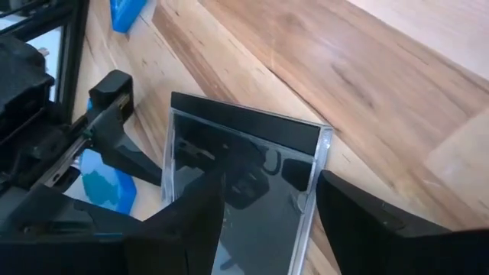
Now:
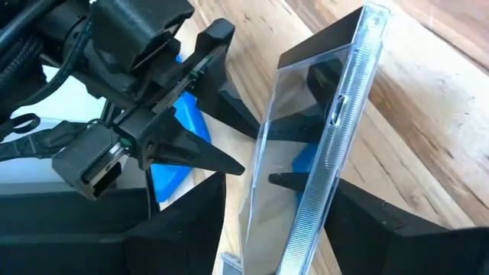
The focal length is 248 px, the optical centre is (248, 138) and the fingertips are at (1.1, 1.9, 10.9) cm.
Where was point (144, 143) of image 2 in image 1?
[11, 234]
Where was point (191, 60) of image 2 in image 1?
[80, 121]
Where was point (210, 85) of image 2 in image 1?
[105, 142]
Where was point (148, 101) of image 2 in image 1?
[23, 178]
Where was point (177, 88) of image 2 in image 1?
[70, 150]
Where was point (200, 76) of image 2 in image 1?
[93, 134]
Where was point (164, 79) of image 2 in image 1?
[38, 151]
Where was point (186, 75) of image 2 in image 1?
[79, 135]
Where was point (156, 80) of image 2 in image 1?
[31, 154]
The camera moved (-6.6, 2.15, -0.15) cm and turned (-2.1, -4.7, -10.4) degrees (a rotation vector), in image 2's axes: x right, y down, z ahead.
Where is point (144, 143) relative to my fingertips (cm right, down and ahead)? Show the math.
In image 1: (11, 234)
Lens distortion: small
Without the rotation = (11, 234) rotated by (2.1, 4.7, 10.4) degrees = (38, 179)
Disparity in x = 38 − 144 = -106 px
Pixels from centre = 38 − 248 = -210 px
Depth = (focal length × move right − pixels from centre × move ahead) ÷ disparity = (248 × (-6.6) − (-210) × (-0.15)) ÷ (-106) = (-1636.8 − 31.5) ÷ (-106) = -1668.3 ÷ (-106) = 15.7 cm
Right of the camera = (x − centre x) × depth ÷ focal length = (144 − 248) × 15.7 ÷ 248 = -6.6 cm
Down from the camera = (y − centre y) × depth ÷ focal length = (143 − 138) × 15.7 ÷ 248 = 0.3 cm
Offset = (right, down, depth) − fingertips = (-6.6, 0.3, 15.7) − (1.1, 1.9, 10.9) = (-7.7, -1.6, 4.8) cm
Between the fingers? no
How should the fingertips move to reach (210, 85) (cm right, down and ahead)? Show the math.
In image 1: (105, 142)
Lens distortion: small
Without the rotation = (105, 142) rotated by (2.1, 4.7, 10.4) degrees = (133, 110)
Disparity in x = 133 − 210 = -77 px
Pixels from centre = 133 − 248 = -115 px
Depth = (focal length × move right − pixels from centre × move ahead) ÷ disparity = (248 × (-6.6) − (-115) × (-0.15)) ÷ (-77) = (-1636.8 − 17.25) ÷ (-77) = -1654.05 ÷ (-77) = 21.5 cm
Right of the camera = (x − centre x) × depth ÷ focal length = (210 − 248) × 21.5 ÷ 248 = -3.3 cm
Down from the camera = (y − centre y) × depth ÷ focal length = (85 − 138) × 21.5 ÷ 248 = -4.6 cm
Offset = (right, down, depth) − fingertips = (-3.3, -4.6, 21.5) − (1.1, 1.9, 10.9) = (-4.4, -6.5, 10.6) cm
Between the fingers? no
